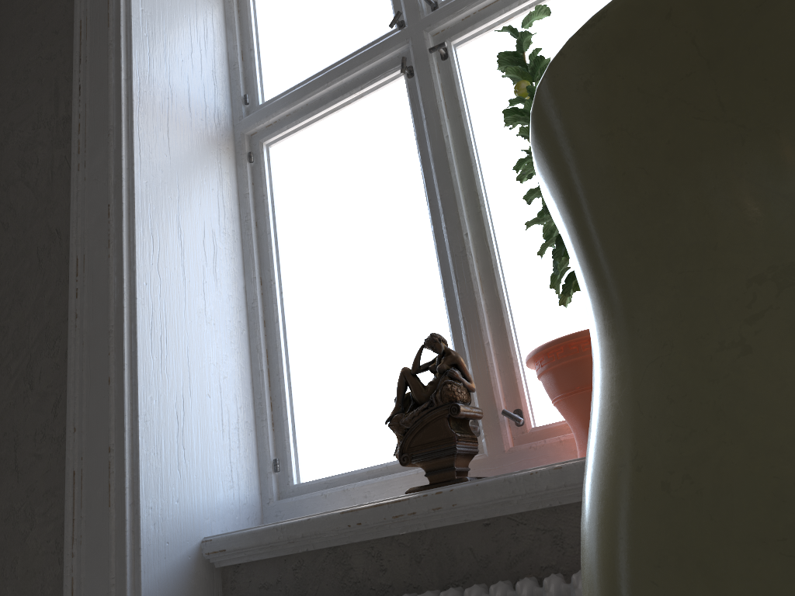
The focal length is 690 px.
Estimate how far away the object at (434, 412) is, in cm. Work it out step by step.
Opposite edges: (428, 335), (468, 480)
Actual span ≈ 32.1 cm
Span in pixels = √((468 - 428)² + (480 - 335)²) = 150 px
Depth = focal length · actual span / span in pixels = 690 · 32.1 / 150 = 147.7 cm
